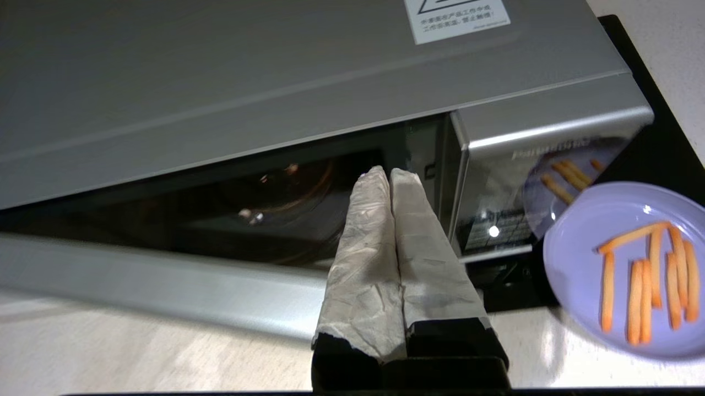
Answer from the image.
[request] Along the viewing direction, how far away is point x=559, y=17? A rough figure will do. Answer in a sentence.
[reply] Relative to the camera, point x=559, y=17 sits at a depth of 0.22 m.
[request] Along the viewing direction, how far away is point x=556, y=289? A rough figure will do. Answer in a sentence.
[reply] Relative to the camera, point x=556, y=289 sits at a depth of 0.39 m.
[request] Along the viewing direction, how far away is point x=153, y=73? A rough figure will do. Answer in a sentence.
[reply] Relative to the camera, point x=153, y=73 sits at a depth of 0.26 m.
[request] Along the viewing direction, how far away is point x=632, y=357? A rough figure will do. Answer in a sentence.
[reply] Relative to the camera, point x=632, y=357 sits at a depth of 0.38 m.
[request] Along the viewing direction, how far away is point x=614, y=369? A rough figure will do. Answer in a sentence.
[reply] Relative to the camera, point x=614, y=369 sits at a depth of 0.38 m.
